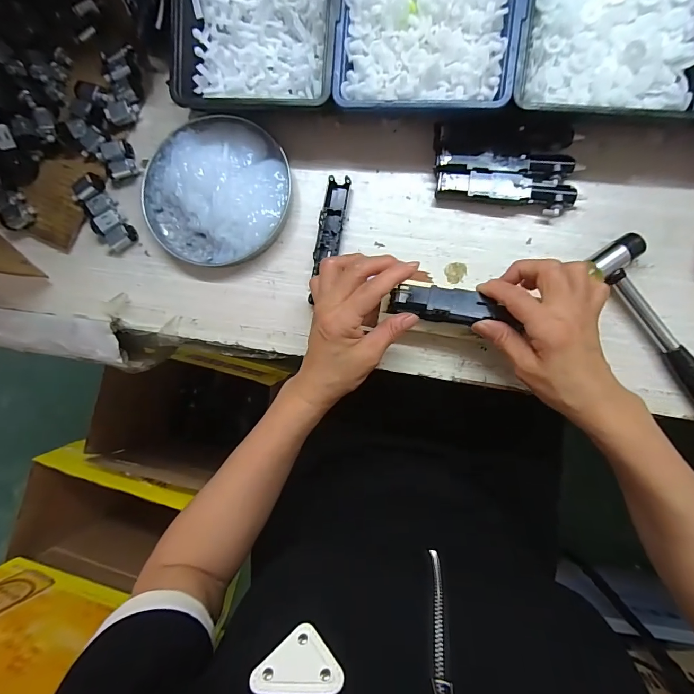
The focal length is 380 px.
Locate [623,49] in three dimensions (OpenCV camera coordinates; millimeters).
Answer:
(215, -231, 297)

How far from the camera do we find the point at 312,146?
0.379 m

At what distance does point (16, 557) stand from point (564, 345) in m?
0.908

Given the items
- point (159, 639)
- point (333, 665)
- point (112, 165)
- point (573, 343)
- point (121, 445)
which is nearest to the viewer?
point (333, 665)

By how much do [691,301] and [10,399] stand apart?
4.877 ft

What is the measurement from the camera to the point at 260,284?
0.376 meters

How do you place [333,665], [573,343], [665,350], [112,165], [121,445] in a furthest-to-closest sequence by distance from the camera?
1. [121,445]
2. [112,165]
3. [665,350]
4. [573,343]
5. [333,665]

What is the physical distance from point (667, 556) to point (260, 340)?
37.0 centimetres

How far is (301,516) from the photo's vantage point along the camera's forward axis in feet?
1.138

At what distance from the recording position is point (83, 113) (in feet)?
1.264

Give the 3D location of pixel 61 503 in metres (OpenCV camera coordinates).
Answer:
(-0.549, 0.302, 0.739)

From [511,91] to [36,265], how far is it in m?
0.473

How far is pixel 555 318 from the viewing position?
272mm

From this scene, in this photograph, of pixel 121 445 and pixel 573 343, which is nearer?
pixel 573 343

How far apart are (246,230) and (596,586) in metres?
0.937

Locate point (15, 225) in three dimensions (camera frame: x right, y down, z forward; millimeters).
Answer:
(-337, -123, 390)

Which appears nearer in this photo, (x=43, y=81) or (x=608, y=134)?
(x=608, y=134)

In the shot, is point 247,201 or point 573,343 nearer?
point 573,343

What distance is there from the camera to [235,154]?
36.8 centimetres

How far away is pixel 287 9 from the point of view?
1.142ft

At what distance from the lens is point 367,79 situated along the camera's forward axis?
0.321 m

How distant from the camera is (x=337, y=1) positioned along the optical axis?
1.025ft

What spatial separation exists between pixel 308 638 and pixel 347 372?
0.533 feet
